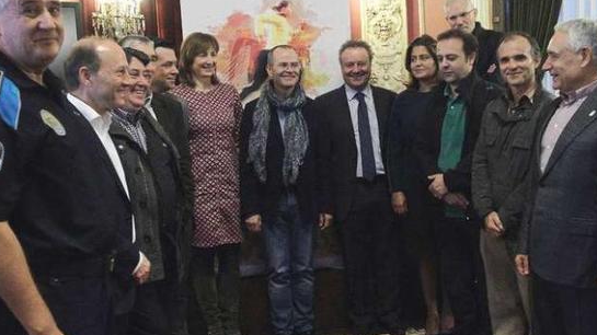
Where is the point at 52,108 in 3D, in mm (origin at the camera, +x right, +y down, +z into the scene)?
(-542, -129, 1677)

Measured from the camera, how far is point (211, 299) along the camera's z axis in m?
3.70

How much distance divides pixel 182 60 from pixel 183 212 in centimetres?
79

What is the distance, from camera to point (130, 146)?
2661 mm

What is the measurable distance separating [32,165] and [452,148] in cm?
213

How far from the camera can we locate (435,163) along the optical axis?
3.43m

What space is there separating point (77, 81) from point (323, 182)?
1604 mm

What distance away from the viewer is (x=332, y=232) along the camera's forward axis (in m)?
4.08

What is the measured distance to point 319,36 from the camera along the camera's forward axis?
226 inches

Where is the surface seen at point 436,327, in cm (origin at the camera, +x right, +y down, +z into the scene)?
(71, 82, 373)

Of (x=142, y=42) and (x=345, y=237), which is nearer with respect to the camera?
(x=142, y=42)

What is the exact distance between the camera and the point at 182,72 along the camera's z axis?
3.63 m

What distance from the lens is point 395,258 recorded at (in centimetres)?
382

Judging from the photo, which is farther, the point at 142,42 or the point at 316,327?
the point at 316,327

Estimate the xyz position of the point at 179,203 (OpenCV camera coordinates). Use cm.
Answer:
(-50, 15, 316)

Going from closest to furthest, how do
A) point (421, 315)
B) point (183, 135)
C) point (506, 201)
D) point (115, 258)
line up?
point (115, 258), point (506, 201), point (183, 135), point (421, 315)

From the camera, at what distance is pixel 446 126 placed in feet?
11.0

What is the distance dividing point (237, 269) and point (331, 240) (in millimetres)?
624

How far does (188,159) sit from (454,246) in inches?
50.5

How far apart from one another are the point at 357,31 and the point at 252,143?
3222mm

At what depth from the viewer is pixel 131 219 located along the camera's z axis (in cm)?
231

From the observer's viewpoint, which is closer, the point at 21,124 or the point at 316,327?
the point at 21,124

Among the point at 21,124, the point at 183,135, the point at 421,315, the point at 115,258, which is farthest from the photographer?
the point at 421,315
